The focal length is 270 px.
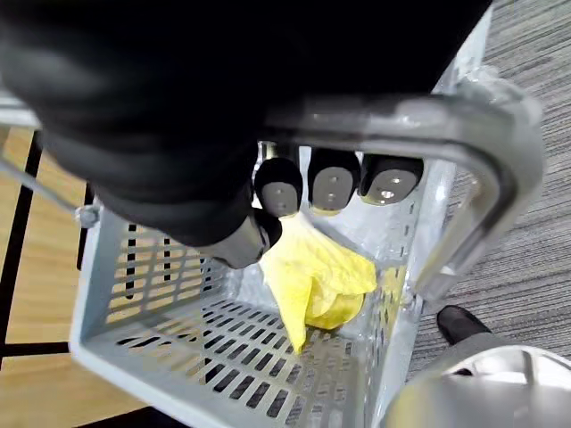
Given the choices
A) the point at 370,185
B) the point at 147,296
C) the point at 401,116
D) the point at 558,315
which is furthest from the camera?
the point at 558,315

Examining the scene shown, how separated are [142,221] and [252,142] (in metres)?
0.034

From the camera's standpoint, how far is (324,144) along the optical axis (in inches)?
2.47

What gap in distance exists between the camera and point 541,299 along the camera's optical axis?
0.507m

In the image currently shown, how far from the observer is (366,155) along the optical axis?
9.2 cm

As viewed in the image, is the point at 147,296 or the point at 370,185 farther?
the point at 147,296

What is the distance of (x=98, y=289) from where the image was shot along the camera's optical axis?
0.271m

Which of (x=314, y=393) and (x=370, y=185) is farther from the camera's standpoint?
(x=314, y=393)

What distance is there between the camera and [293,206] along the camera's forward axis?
103mm

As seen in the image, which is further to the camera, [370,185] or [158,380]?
[158,380]

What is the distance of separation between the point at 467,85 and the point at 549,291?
0.627 metres

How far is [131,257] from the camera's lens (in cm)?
29.5

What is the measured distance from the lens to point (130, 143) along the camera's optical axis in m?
0.049

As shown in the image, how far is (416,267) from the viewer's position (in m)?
0.157

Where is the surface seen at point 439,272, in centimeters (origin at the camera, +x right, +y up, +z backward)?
(5.3, -1.6, -8.9)

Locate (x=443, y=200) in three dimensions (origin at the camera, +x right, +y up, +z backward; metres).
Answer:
(0.095, 0.014, -0.155)

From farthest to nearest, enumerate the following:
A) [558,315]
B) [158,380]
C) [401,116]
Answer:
1. [558,315]
2. [158,380]
3. [401,116]

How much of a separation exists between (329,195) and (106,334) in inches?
11.05

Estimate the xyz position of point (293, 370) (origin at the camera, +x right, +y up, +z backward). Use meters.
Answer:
(0.014, -0.138, -0.256)

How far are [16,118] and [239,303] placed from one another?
31.7 centimetres

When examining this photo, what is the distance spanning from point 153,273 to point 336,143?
30.9 cm

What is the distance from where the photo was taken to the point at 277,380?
0.790ft

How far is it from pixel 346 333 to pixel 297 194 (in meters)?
0.273
